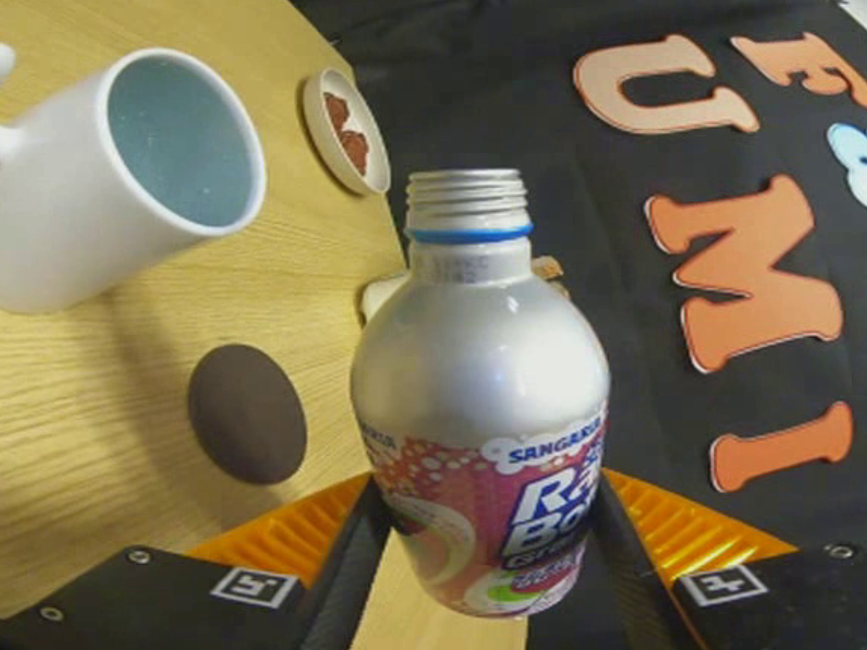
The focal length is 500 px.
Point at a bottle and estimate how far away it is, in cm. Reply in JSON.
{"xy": [479, 379], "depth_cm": 9.8}
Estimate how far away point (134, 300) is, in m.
0.166
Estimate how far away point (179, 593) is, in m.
0.063
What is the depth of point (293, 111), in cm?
38.8
